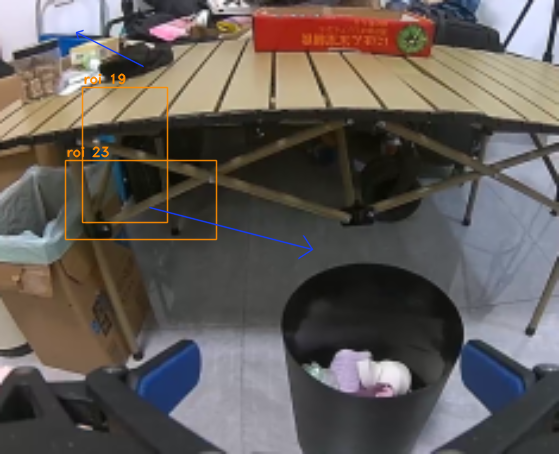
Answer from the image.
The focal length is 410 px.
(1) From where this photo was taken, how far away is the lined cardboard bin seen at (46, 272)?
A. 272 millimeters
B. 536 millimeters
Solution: B. 536 millimeters
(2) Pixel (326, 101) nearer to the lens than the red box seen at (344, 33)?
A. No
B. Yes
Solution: B. Yes
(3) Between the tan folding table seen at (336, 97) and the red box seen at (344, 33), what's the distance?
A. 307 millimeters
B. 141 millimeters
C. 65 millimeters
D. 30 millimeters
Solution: A. 307 millimeters
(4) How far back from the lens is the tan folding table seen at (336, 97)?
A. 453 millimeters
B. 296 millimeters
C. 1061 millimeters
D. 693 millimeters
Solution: A. 453 millimeters
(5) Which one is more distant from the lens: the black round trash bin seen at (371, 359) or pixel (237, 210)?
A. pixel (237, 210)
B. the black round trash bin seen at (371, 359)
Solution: A. pixel (237, 210)
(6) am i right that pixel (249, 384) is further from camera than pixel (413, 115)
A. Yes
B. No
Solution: A. Yes
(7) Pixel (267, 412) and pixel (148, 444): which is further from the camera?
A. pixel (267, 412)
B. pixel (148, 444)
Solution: A. pixel (267, 412)
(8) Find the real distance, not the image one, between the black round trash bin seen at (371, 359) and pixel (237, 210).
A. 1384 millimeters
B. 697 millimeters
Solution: B. 697 millimeters
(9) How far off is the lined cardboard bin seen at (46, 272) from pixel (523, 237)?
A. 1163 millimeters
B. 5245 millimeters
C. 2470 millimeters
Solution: A. 1163 millimeters
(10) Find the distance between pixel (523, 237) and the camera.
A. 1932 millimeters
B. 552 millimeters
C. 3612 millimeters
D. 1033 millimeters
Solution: D. 1033 millimeters
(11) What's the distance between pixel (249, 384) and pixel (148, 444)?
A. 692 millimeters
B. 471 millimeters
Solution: A. 692 millimeters
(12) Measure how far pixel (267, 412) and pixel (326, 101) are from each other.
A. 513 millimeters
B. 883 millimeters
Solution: A. 513 millimeters
